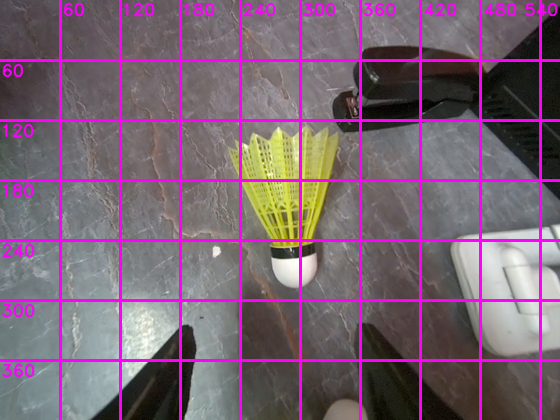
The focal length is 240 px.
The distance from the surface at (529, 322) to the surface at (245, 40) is 0.263 meters.
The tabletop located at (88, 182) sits 0.154 meters from the camera.
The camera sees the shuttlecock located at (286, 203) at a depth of 0.119 meters.
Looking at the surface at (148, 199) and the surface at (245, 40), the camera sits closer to the surface at (148, 199).
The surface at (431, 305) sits 0.153 meters from the camera.
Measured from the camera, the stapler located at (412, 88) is 0.153 meters away.
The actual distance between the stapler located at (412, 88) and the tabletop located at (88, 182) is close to 0.220 meters.
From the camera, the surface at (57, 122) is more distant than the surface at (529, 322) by 0.029 meters.
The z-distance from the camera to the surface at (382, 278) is 0.155 meters.
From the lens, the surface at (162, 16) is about 0.198 meters away.
